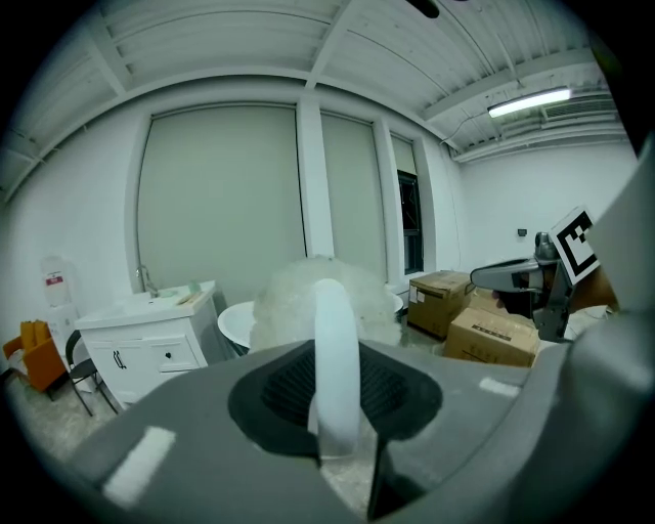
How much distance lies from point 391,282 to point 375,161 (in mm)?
1504

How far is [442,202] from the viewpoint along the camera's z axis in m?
1.988

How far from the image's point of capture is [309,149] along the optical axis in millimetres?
1197

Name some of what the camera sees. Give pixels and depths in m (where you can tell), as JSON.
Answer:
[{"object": "bathtub", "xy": [241, 325], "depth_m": 0.819}, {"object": "handle", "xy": [335, 358]}]

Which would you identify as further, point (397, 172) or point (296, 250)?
point (397, 172)

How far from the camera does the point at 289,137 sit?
121.4 centimetres

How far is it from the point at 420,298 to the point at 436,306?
189 mm

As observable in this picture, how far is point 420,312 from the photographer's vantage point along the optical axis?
138.6 cm

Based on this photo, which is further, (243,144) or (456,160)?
(456,160)

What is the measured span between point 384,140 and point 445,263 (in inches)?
77.78

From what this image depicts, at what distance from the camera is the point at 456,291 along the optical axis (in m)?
1.116

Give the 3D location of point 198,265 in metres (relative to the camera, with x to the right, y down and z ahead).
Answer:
(-1.064, 0.013, 1.024)

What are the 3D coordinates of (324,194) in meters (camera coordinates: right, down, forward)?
(-0.048, -0.609, 1.294)

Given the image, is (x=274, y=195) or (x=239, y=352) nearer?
(x=239, y=352)

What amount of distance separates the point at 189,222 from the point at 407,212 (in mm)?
2591

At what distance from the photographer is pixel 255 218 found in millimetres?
1191

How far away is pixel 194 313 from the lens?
578mm

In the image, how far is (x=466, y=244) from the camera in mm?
2428
